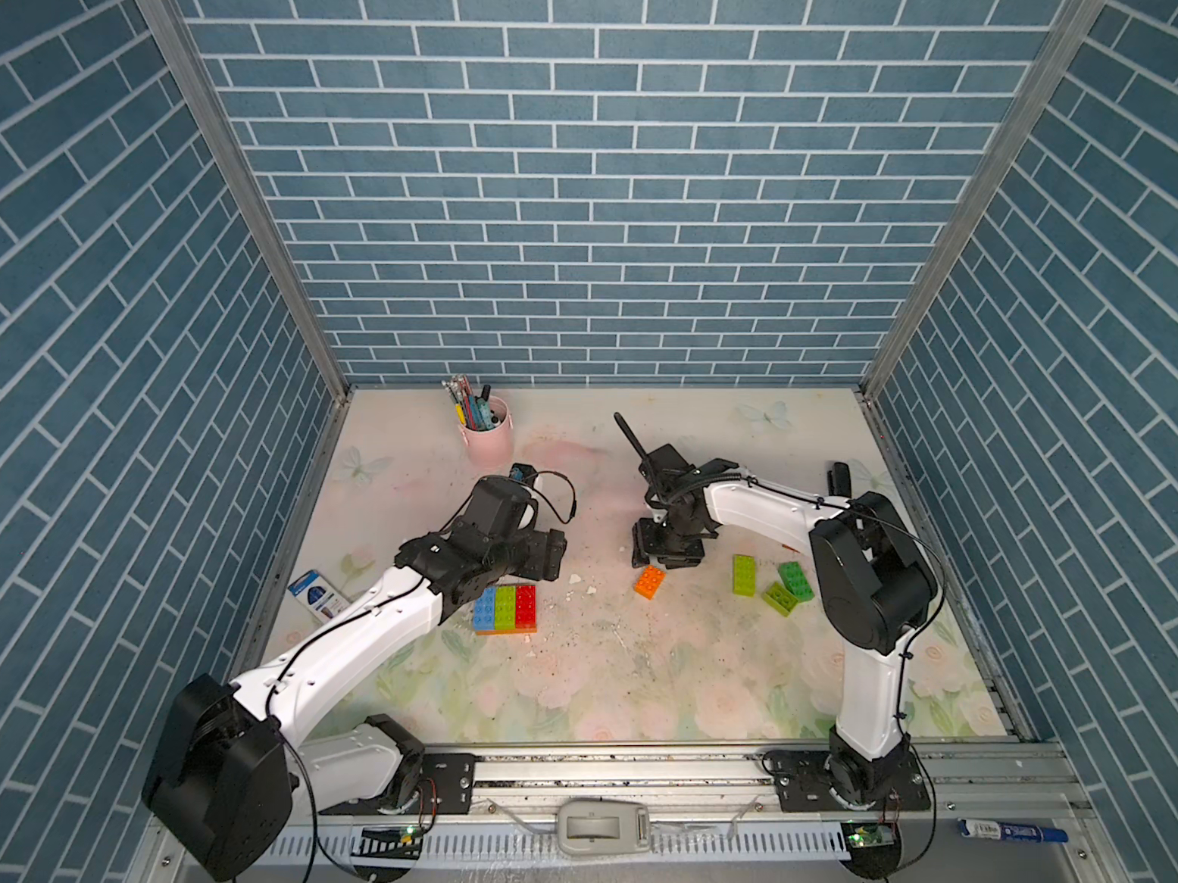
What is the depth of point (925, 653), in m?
0.873
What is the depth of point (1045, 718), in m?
0.815
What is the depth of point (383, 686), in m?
0.838
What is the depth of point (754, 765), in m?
0.795
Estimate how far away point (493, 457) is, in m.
1.100
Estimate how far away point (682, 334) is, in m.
1.161
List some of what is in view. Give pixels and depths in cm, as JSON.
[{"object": "lime green lego brick", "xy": [505, 598], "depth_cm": 88.5}, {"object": "lime tilted lego brick", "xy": [777, 596], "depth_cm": 91.0}, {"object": "red lego brick", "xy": [528, 609], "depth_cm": 87.5}, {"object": "lime lego brick", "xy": [744, 566], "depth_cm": 95.1}, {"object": "pink pen cup", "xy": [490, 448], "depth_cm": 106.4}, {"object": "blue white card box", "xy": [323, 600], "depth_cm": 90.6}]
